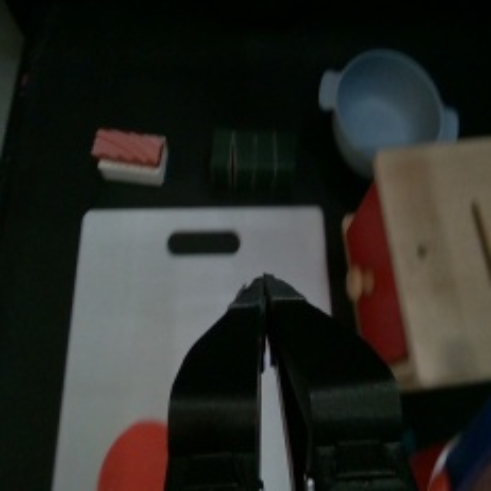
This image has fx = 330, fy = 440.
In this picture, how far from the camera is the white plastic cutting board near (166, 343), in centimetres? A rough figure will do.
34 centimetres
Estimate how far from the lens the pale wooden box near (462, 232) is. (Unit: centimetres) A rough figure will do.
26 centimetres
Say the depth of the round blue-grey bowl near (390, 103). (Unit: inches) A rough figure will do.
16 inches
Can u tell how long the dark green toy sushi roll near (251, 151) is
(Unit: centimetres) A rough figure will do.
9 centimetres
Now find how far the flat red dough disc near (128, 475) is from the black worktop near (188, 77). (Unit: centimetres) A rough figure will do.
35 centimetres
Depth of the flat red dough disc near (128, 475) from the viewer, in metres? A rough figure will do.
0.30 metres
